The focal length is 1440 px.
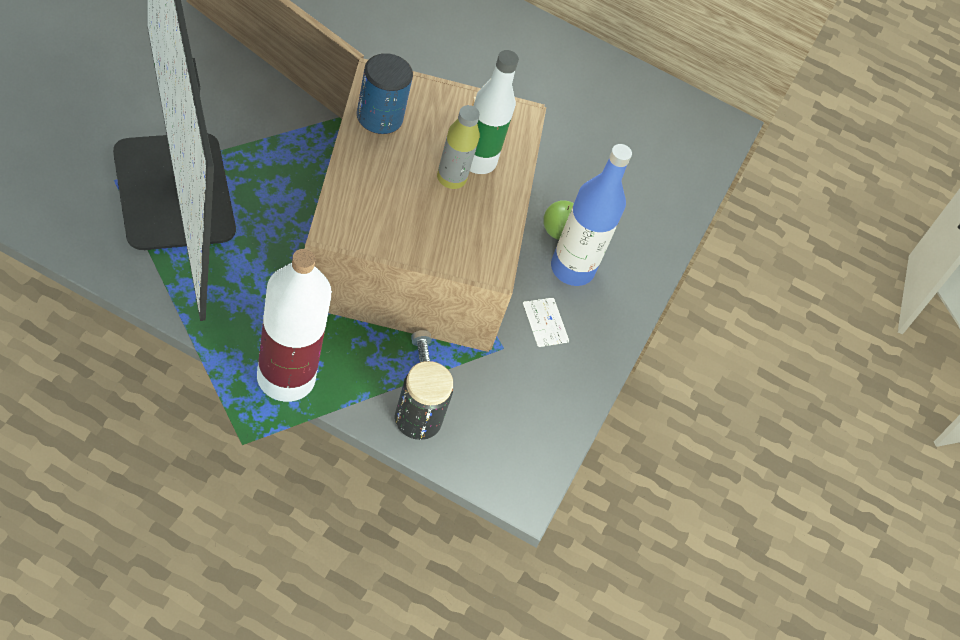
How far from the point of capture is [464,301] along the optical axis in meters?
2.152

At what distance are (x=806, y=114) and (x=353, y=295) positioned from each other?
214.6 centimetres

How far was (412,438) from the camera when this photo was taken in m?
2.140

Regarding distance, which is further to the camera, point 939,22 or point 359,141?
point 939,22

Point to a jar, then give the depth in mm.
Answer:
(424, 400), 2050 mm

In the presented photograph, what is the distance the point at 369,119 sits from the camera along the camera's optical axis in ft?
7.258

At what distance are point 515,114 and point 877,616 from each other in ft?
5.034

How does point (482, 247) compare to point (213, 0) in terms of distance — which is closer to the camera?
point (482, 247)

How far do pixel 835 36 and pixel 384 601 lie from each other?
220.3 centimetres

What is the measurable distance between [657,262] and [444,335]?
41.4 cm

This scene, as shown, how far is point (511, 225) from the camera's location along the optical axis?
219.0cm

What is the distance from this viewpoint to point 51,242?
2213 millimetres

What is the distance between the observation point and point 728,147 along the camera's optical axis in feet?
8.487

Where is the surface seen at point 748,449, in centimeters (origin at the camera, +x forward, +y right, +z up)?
(333.4, 62.2, -30.0)

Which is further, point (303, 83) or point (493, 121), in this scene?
point (303, 83)

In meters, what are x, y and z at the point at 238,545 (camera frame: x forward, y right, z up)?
(2.972, -0.499, -0.466)

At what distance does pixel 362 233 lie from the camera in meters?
2.130

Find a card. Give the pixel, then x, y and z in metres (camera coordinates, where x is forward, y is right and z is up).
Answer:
(545,322), at (2.305, 0.105, -0.004)

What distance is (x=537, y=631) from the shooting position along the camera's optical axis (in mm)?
2994
